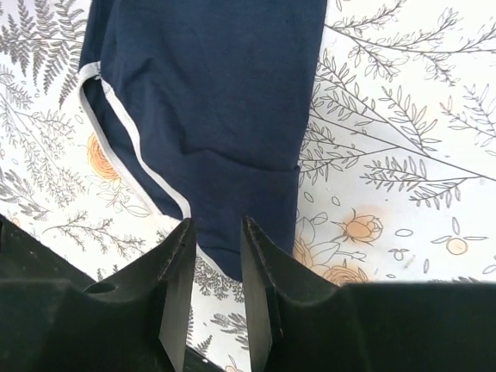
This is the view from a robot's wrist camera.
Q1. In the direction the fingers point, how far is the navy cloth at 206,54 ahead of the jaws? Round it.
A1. 10 centimeters.

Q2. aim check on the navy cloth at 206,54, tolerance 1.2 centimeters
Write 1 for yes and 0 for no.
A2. 0

